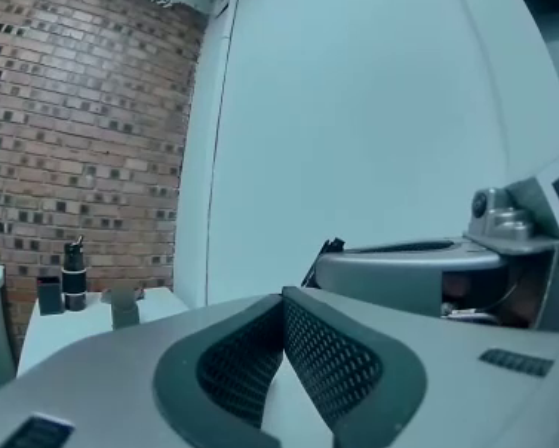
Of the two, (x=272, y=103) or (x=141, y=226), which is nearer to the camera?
(x=272, y=103)

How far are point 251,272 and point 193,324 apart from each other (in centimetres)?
60.7

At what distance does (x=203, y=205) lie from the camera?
874mm

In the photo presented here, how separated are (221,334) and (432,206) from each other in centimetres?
37.0

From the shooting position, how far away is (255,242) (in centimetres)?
66.3

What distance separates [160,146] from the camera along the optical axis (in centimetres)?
107.0

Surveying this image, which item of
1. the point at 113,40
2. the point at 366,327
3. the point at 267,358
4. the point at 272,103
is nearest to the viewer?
the point at 366,327

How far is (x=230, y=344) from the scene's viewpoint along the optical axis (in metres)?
0.08

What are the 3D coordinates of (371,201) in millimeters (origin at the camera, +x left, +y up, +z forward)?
(-175, 40, 406)

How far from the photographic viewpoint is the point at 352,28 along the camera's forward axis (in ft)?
1.32

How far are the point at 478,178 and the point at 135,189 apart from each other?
126.8 cm

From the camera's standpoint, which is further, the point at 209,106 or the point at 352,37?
the point at 209,106

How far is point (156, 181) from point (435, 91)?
3.972 feet

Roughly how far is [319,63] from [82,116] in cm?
109.0

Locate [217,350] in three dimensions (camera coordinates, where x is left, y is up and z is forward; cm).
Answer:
(2.1, -4.3, 7.2)

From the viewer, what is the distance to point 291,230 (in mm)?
560

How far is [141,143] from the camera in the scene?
995 millimetres

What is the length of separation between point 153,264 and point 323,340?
4.050 ft

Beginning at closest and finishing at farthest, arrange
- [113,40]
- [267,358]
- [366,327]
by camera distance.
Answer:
1. [366,327]
2. [267,358]
3. [113,40]

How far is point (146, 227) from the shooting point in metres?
1.06

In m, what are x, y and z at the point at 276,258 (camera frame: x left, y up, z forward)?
(0.008, -0.093, 0.597)

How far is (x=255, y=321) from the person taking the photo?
0.301ft

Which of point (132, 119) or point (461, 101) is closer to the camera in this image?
point (461, 101)
